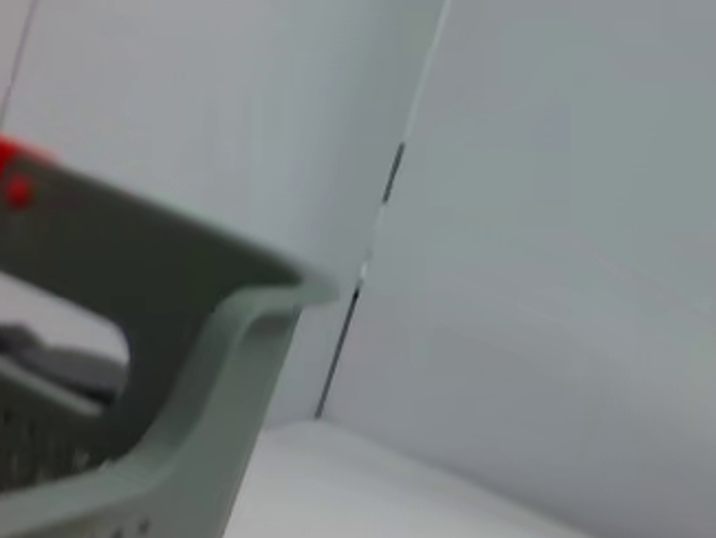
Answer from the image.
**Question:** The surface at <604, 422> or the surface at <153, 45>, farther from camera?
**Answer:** The surface at <604, 422>.

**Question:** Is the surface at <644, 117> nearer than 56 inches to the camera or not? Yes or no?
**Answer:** Yes.

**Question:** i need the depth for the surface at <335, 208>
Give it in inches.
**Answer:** 34.0 inches.

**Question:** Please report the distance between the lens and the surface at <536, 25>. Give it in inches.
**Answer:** 34.6 inches.

